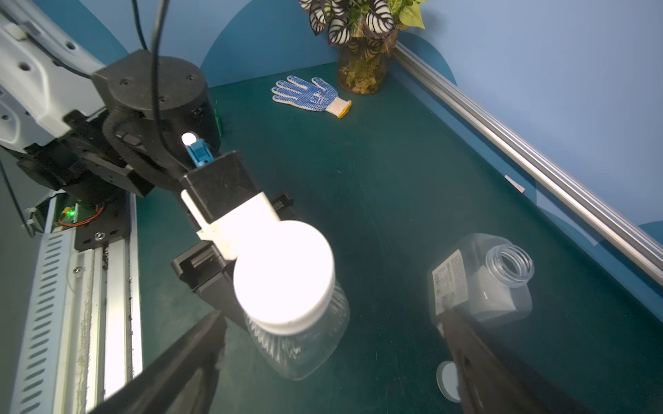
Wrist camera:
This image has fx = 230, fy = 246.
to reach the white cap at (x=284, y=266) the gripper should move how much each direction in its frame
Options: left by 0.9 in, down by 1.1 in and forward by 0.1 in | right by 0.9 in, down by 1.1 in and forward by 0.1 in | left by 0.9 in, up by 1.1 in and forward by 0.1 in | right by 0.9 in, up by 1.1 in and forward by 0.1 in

left by 0.9 in, up by 1.1 in and forward by 0.1 in

